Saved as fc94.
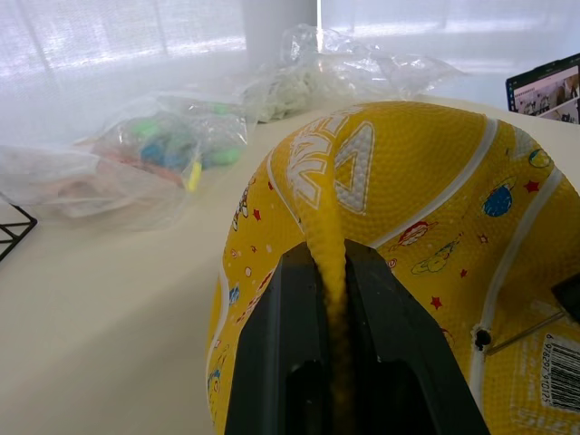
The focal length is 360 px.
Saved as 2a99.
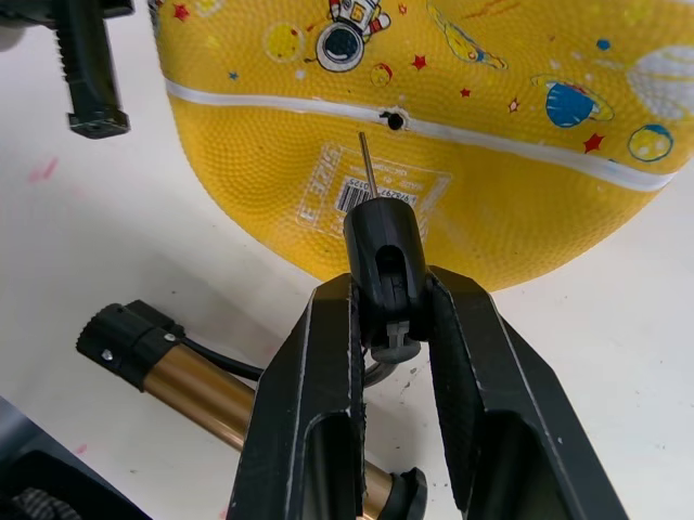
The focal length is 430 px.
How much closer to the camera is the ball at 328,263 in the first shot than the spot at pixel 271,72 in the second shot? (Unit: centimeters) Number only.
6.6
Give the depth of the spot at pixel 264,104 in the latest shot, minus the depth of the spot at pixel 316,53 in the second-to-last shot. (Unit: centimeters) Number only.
-47.9
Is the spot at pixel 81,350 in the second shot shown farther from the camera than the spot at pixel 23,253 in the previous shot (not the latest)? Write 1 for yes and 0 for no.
0
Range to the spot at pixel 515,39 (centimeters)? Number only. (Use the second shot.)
10.8
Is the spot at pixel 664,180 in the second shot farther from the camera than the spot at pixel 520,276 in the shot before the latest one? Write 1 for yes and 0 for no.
0
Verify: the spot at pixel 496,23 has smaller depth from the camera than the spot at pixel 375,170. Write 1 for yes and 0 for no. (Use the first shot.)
0
